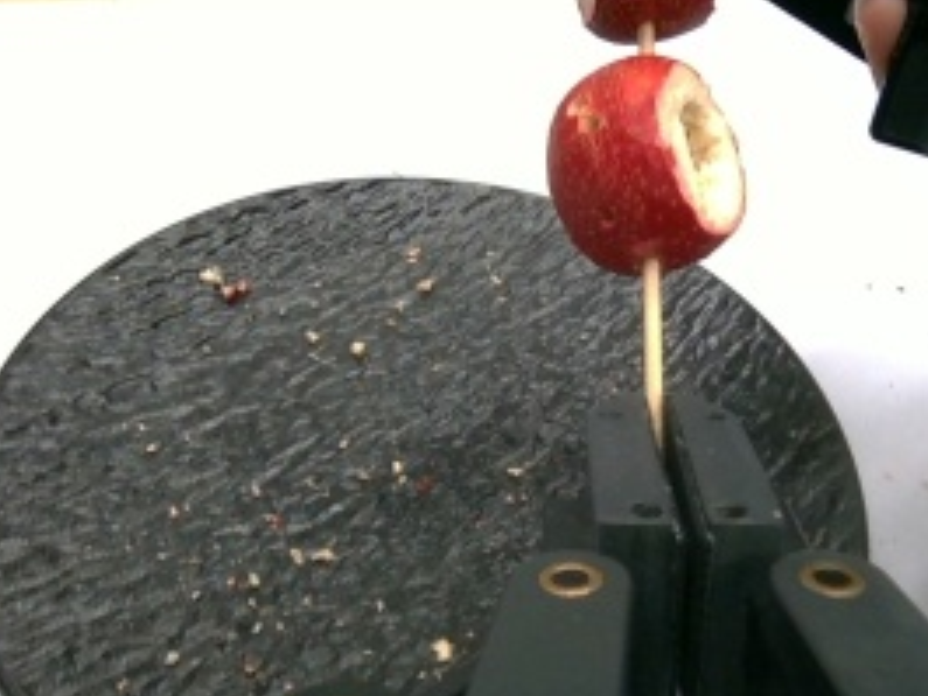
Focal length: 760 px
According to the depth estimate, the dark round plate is 17 cm from the camera.
